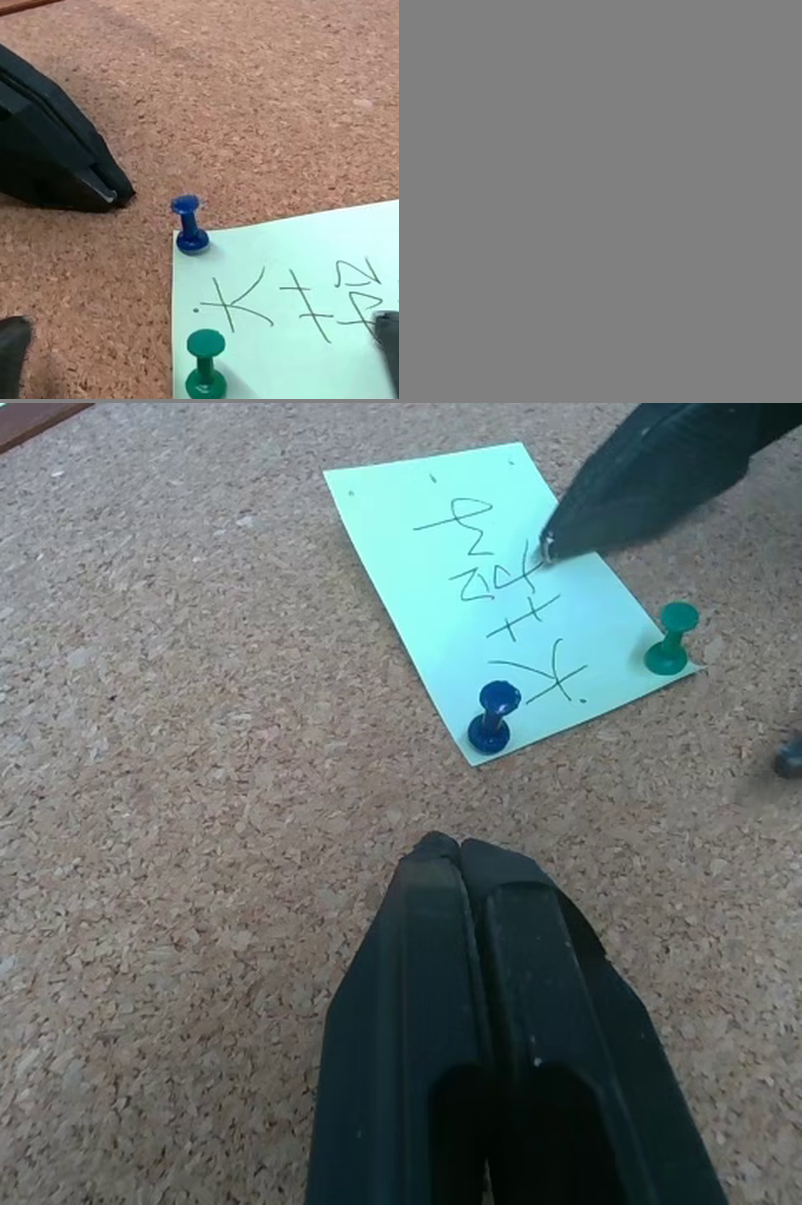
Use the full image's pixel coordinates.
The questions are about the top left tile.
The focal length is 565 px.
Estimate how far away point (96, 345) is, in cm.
11.6
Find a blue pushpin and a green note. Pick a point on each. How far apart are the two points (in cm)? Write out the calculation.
Blue pushpin: at (192, 222), depth ~ 12.9 cm
Green note: at (385, 304), depth ~ 11.9 cm
Difference across the image ~ 4.4 cm
Depth difference = 12.9 - 11.9 = 1.0 cm
Straight-line distance = sqrt(difference across the image**2 + depth difference**2) = sqrt(4.4**2 + 1.0**2) = 4.5 cm
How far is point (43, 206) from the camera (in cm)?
14.7
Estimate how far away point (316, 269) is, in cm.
12.7
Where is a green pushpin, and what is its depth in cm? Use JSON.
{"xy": [202, 365], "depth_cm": 10.1}
